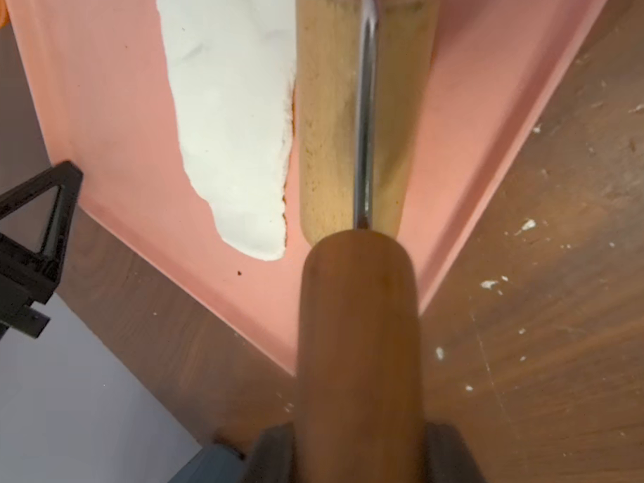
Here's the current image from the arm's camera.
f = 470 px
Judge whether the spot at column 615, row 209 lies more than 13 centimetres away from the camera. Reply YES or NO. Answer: YES
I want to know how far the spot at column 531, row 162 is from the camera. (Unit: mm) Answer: 167 millimetres
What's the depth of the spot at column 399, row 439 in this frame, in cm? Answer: 7.8 centimetres
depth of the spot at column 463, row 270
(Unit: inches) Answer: 8.4 inches
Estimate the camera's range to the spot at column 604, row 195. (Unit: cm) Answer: 16.0 centimetres
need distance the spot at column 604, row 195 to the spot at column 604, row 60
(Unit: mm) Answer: 45 millimetres
